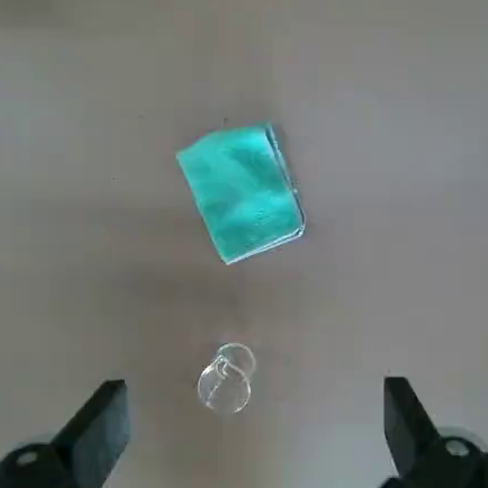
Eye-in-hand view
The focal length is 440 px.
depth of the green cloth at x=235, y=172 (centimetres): 50.5
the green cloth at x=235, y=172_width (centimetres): 11.5
